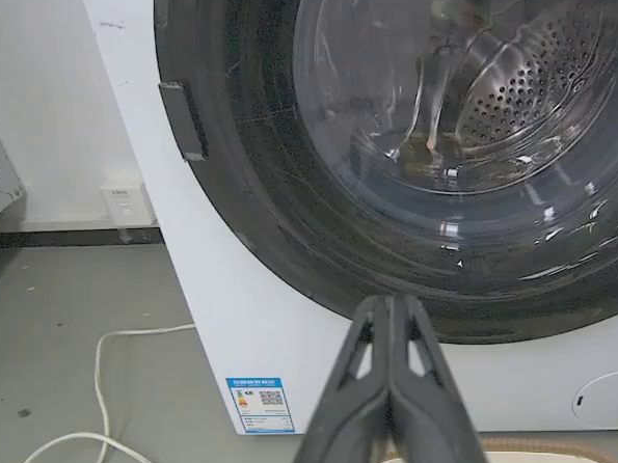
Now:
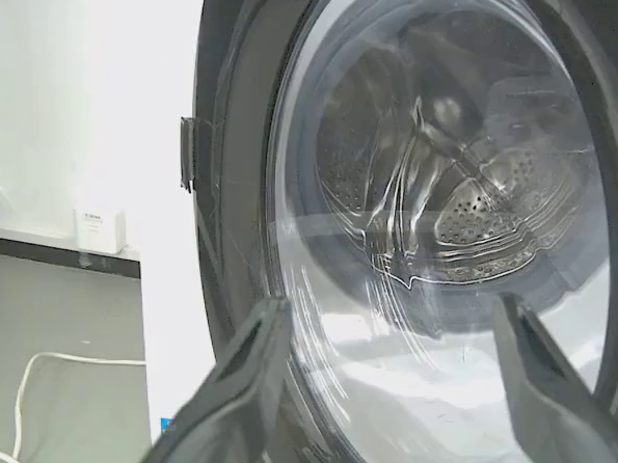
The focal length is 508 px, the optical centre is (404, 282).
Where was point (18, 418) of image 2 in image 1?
[100, 398]
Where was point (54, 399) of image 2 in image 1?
[129, 374]
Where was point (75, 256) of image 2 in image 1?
[115, 234]
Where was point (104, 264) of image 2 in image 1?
[144, 236]
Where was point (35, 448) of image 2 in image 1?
[123, 423]
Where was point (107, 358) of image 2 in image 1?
[168, 327]
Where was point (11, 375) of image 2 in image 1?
[86, 359]
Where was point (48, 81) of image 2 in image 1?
[36, 65]
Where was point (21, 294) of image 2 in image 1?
[75, 281]
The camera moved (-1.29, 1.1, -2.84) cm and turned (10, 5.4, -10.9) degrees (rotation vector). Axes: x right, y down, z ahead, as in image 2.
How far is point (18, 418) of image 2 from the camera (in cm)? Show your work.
Match in image 1: (100, 398)
Lens distortion: too large to triangulate
Estimated depth ≈ 73.0 cm
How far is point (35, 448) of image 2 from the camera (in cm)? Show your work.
Match in image 1: (123, 423)
Lens distortion: too large to triangulate
Estimated depth ≈ 68.9 cm
